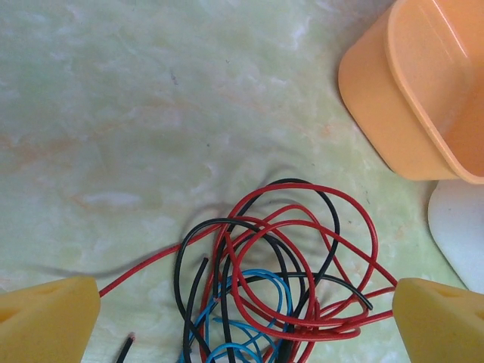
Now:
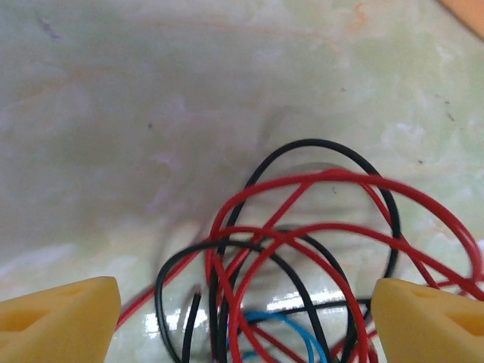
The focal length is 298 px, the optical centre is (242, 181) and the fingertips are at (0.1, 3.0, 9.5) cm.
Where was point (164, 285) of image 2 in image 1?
[185, 246]
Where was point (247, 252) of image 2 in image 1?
[247, 233]
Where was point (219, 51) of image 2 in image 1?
[254, 120]
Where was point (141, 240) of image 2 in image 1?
[180, 210]
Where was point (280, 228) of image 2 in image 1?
[269, 223]
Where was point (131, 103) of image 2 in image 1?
[202, 130]
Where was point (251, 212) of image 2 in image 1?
[251, 214]
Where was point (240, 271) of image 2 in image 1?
[240, 244]
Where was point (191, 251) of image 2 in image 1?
[213, 224]
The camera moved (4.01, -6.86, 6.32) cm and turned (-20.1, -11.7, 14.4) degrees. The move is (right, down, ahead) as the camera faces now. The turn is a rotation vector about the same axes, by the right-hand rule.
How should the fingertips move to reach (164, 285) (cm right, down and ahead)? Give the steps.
In image 1: (185, 246)
Lens distortion: small
Without the rotation = (185, 246) rotated by (20.1, 11.7, -14.4) degrees = (251, 145)
Shift in y = 145 - 285 = -140 px
Pixels from centre = 145 - 181 = -36 px
Depth = (focal length * move down - pixels from centre * move ahead) / shift = (298 * (-6.86) - (-36) * 6.32) / (-140) = (-2044.28 - (-227.52)) / (-140) = -1816.76 / (-140) = 13.0 cm
Right of the camera = (x - centre x) * depth / focal length = (164 - 242) * 13.0 / 298 = -3.4 cm
Down from the camera = (y - centre y) * depth / focal length = (285 - 181) * 13.0 / 298 = 4.5 cm
From the fingertips = (right, down, depth) - fingertips = (-3.4, 4.5, 13.0) - (0.1, 3.0, 9.5) = (-3.5, 1.5, 3.5) cm
Between the fingers? no
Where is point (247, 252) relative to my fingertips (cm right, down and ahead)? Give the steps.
In image 1: (247, 233)
Lens distortion: small
Without the rotation = (247, 233) rotated by (20.1, 11.7, -14.4) degrees = (309, 117)
Shift in y = 117 - 252 = -135 px
Pixels from centre = 117 - 181 = -64 px
Depth = (focal length * move down - pixels from centre * move ahead) / shift = (298 * (-6.86) - (-64) * 6.32) / (-135) = (-2044.28 - (-404.48)) / (-135) = -1639.8 / (-135) = 12.1 cm
Right of the camera = (x - centre x) * depth / focal length = (247 - 242) * 12.1 / 298 = 0.2 cm
Down from the camera = (y - centre y) * depth / focal length = (252 - 181) * 12.1 / 298 = 2.9 cm
From the fingertips = (right, down, depth) - fingertips = (0.2, 2.9, 12.1) - (0.1, 3.0, 9.5) = (0.1, -0.1, 2.6) cm
Between the fingers? no
